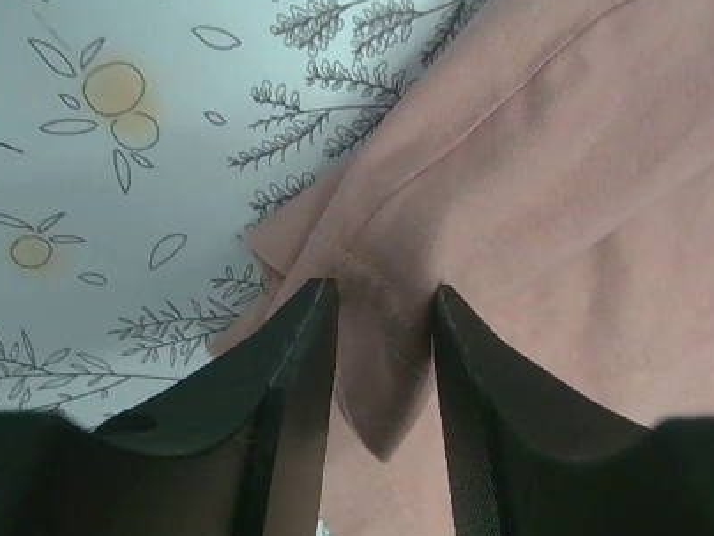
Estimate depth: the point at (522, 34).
Roughly 149 millimeters from the viewpoint.
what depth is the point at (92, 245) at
Its depth is about 161 millimeters.
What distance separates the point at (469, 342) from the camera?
I'd say 107 millimeters.
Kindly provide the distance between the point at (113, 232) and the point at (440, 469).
~117 millimeters
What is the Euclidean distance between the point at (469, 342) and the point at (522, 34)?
The distance is about 79 millimeters.
